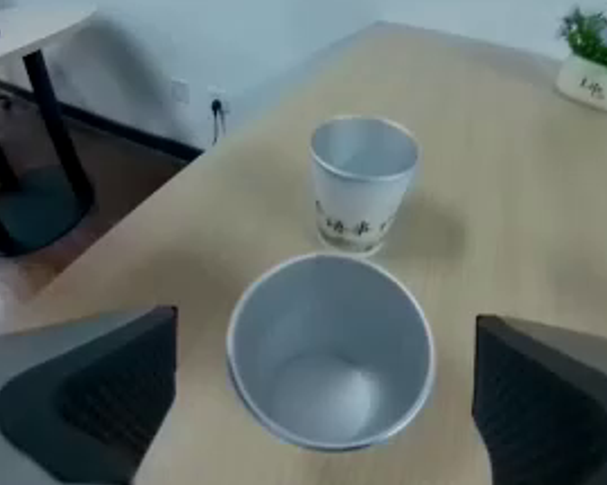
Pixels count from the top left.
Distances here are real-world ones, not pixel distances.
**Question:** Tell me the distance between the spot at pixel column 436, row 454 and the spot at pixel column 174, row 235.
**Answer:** roughly 23.1 cm

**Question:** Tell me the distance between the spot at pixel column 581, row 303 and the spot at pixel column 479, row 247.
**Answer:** roughly 9.5 cm

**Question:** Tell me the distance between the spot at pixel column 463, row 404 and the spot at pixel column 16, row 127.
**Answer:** roughly 252.0 cm

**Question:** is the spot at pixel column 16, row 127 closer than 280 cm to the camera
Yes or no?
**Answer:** Yes.

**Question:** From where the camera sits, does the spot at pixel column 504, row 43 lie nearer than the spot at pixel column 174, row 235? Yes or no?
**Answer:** No.

